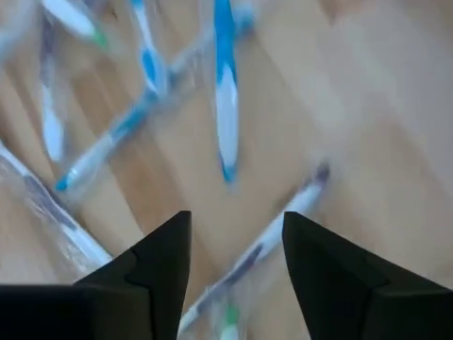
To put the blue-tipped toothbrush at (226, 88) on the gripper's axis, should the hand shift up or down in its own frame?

up

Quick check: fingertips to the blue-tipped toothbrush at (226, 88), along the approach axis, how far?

~9.8 cm

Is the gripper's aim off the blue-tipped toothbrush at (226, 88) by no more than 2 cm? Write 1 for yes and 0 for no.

0

